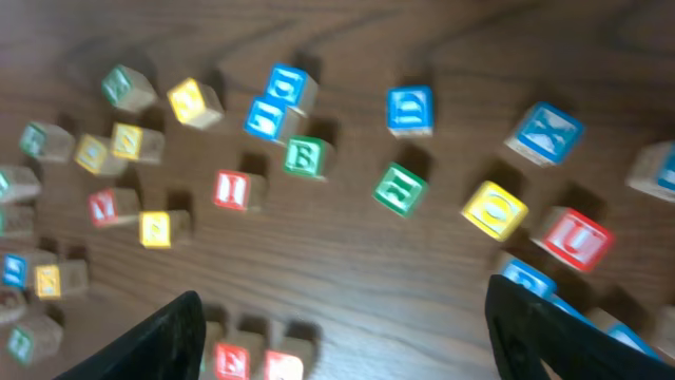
Prompt: Turned a quarter turn counterclockwise, would the blue block at (x=408, y=99) sit above the yellow block at (x=186, y=98) in the picture?
Response: Yes.

Prompt: Were this image turned on its side clockwise, would the yellow block at (x=186, y=98) be shown above or below the blue block at (x=408, y=99)?
Response: Above.

